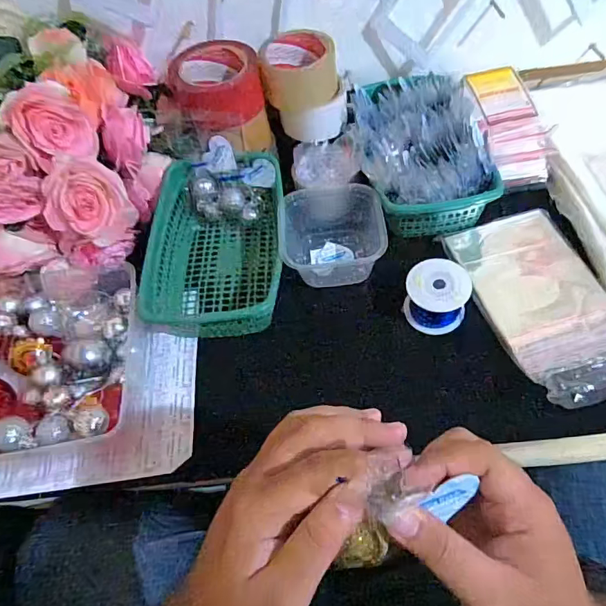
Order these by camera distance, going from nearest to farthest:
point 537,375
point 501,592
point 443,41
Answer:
1. point 501,592
2. point 537,375
3. point 443,41

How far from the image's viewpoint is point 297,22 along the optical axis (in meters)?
0.613

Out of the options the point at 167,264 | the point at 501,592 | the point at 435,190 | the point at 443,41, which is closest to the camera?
the point at 501,592

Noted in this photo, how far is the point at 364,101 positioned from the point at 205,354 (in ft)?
1.271

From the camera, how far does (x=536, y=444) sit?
18.76 inches

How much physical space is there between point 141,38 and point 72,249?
0.281 meters

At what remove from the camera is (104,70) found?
22.45 inches

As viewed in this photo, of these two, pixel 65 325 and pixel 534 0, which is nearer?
pixel 65 325

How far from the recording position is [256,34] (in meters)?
0.622

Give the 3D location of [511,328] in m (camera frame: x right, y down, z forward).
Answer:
(0.272, 0.034, 0.584)

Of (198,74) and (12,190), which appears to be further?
(198,74)

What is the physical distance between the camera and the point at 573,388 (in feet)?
1.440

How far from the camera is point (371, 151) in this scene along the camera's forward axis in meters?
0.569

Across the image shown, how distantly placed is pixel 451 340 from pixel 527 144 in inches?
11.66

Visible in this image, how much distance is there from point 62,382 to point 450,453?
1.326 feet

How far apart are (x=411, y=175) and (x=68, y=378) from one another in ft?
1.368

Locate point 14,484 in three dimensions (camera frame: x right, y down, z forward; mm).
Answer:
(-282, 180, 479)

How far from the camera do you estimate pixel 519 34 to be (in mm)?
628

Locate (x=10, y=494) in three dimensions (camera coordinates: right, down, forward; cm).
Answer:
(-28.4, 18.9, 47.6)

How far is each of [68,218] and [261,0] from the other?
0.350m

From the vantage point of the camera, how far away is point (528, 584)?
0.206 meters

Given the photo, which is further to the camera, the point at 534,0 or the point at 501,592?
the point at 534,0

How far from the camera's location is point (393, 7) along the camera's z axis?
1.959 ft
